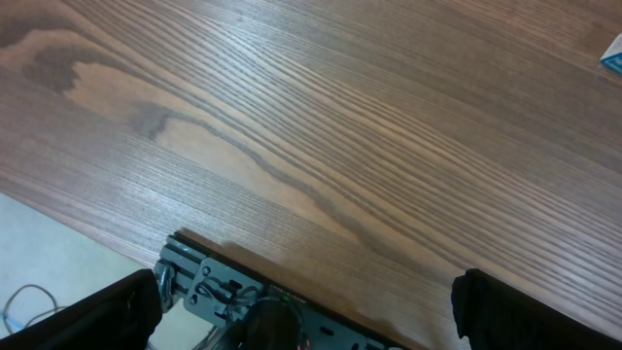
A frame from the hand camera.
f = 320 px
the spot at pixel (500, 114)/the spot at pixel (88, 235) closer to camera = The spot at pixel (500, 114)
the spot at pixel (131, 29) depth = 0.358 m
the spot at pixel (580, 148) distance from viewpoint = 0.325 m
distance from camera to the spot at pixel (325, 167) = 0.349 m
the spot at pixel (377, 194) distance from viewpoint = 0.346 m
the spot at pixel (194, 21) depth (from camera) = 0.351 m
